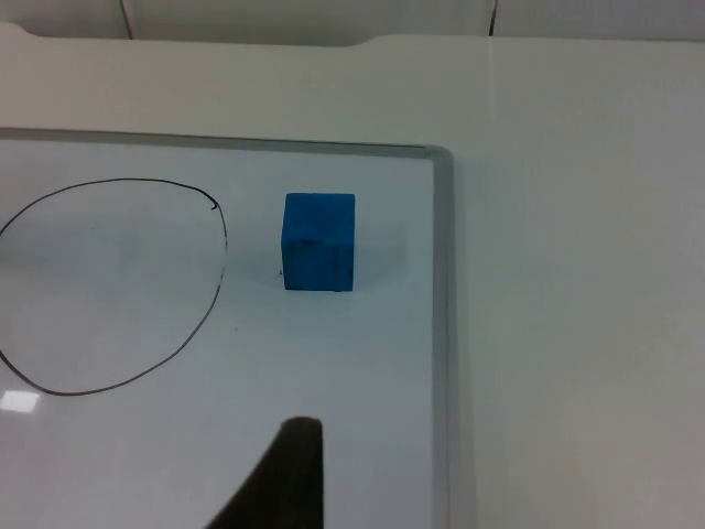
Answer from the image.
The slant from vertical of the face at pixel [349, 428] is 90°.
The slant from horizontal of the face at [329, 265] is 88°.
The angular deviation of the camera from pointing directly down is 43°.
